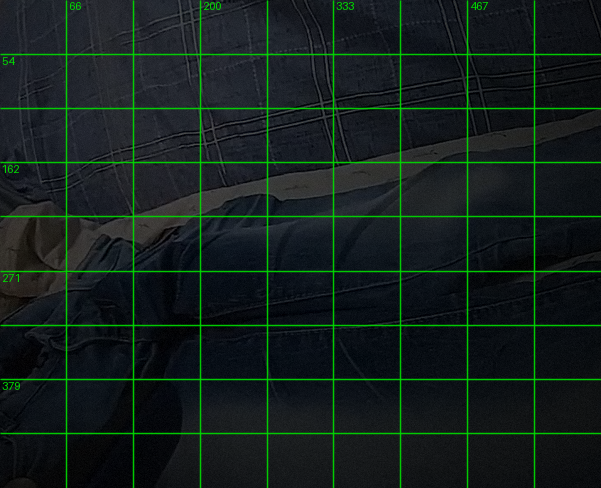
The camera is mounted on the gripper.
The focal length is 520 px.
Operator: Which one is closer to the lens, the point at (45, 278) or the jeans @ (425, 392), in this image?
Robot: the jeans @ (425, 392)
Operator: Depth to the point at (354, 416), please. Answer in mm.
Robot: 252 mm
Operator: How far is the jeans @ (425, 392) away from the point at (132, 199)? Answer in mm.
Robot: 520 mm
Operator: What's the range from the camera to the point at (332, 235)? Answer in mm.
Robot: 345 mm
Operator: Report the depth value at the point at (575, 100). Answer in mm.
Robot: 452 mm
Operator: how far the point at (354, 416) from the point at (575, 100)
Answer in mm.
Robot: 394 mm
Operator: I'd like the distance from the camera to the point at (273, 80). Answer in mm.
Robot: 566 mm
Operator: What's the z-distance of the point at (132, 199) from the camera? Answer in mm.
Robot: 661 mm
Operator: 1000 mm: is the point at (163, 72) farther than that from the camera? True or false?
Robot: false
